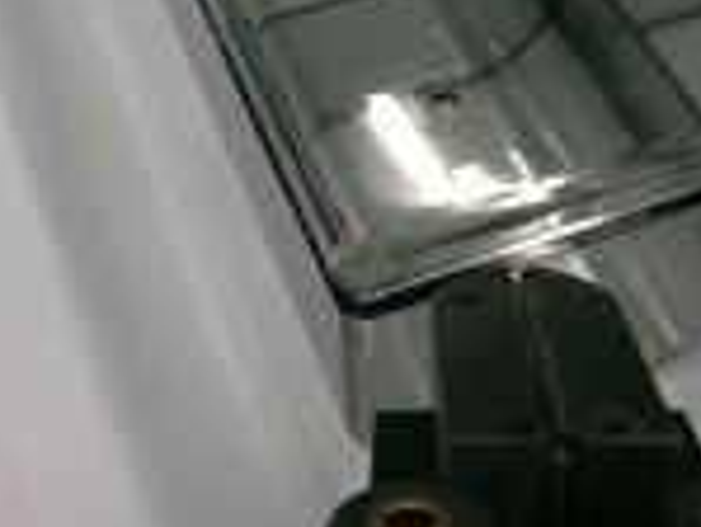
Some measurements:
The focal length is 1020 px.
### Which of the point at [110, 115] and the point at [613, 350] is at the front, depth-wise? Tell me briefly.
The point at [613, 350], I think.

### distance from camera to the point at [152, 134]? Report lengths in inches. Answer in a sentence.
It's 6.8 inches away.

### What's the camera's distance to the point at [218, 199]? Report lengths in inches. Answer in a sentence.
The camera is 6.5 inches from the point at [218, 199].

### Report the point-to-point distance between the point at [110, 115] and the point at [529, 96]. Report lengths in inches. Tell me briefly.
Roughly 2.8 inches.

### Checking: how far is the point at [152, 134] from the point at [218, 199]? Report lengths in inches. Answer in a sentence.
I get 0.7 inches.

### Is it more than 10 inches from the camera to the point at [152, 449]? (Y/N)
N

